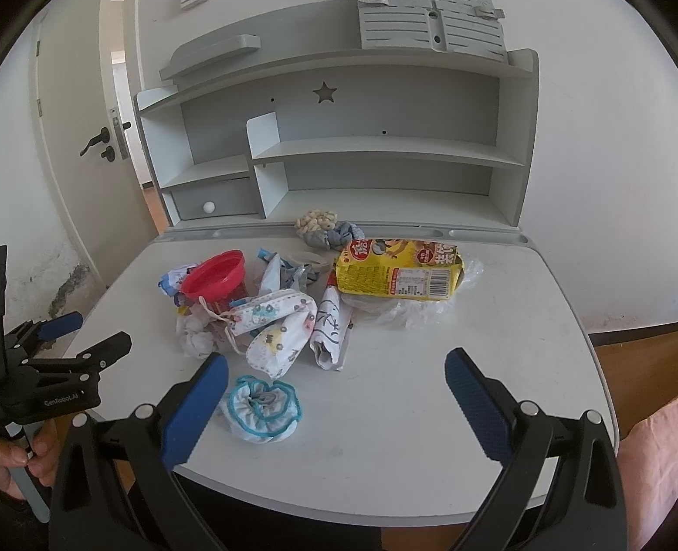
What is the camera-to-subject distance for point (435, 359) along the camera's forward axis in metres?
0.243

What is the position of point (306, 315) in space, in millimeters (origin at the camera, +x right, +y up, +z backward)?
(-28, -34, -229)

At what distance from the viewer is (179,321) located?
27.5cm

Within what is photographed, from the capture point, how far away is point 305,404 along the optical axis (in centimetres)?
21.9

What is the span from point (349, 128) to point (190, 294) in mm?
444

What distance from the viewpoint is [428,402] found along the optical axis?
0.686 ft

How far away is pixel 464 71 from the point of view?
0.374 metres

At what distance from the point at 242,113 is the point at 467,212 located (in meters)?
0.529

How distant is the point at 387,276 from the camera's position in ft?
0.860

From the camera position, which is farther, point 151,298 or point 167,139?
point 167,139

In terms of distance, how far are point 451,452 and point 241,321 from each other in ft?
0.676

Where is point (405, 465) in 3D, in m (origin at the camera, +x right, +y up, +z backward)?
(0.052, -0.150, -0.168)

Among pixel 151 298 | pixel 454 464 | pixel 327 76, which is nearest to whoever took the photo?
pixel 454 464

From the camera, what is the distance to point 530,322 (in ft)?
0.847

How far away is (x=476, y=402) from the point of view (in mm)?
78

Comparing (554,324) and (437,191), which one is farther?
(437,191)

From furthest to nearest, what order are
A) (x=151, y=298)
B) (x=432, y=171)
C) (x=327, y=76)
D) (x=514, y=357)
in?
(x=432, y=171)
(x=327, y=76)
(x=151, y=298)
(x=514, y=357)

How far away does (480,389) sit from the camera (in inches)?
2.98

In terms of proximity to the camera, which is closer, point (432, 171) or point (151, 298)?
point (151, 298)

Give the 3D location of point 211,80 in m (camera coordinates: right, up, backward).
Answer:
(-0.219, 0.337, -0.329)

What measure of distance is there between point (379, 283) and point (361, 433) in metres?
0.144

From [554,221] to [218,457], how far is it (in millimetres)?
863

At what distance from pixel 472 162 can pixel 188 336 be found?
1.547 feet
